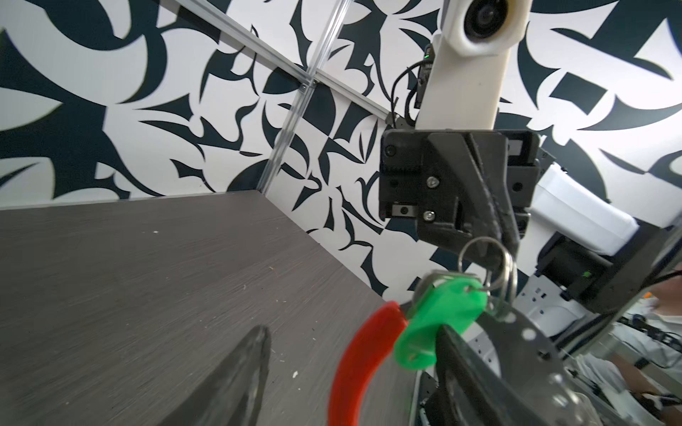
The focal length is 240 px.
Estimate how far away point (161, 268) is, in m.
0.434
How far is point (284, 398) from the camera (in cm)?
36.7
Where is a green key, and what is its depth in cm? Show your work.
Pixel: (449, 301)
Endpoints: (397, 362), (475, 278)
Size in pixels = sqrt((475 - 397)^2 + (362 - 278)^2) = 115 px
Real size ≈ 4.1 cm
Distance from the camera = focal length * real size / size in pixels = 240 * 4.1 / 115 = 8.6 cm
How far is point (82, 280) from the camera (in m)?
0.353
